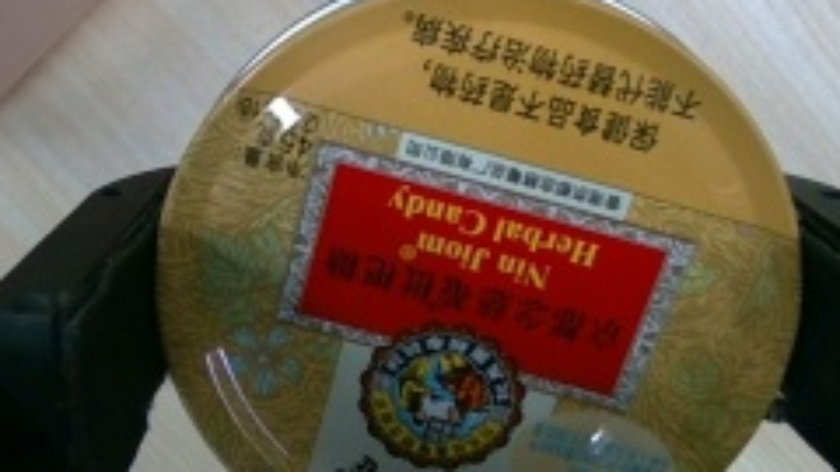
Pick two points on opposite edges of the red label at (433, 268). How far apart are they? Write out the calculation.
Real size ~ 3.1 cm
Edges: (321, 238), (638, 324)
Size in the image = sqrt((638 - 321)**2 + (324 - 238)**2) = 328 px
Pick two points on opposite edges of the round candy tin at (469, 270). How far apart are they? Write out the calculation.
Real size ~ 6.0 cm
Edges: (159, 270), (796, 270)
Size in the image = 796 - 159 = 637 px
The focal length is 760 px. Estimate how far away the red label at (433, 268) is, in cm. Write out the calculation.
Depth = focal length * real size / size in the image = 760 * 3.1 / 328 = 7.2 cm
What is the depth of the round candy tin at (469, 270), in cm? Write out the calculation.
Depth = focal length * real size / size in the image = 760 * 6.0 / 637 = 7.2 cm
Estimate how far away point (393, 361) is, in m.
0.07
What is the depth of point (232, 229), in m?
0.07
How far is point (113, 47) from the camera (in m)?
0.20
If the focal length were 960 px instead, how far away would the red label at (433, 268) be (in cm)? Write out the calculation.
Depth = focal length * real size / size in the image = 960 * 3.1 / 328 = 9.1 cm
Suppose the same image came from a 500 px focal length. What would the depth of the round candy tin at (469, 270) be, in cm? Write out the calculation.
Depth = focal length * real size / size in the image = 500 * 6.0 / 637 = 4.7 cm
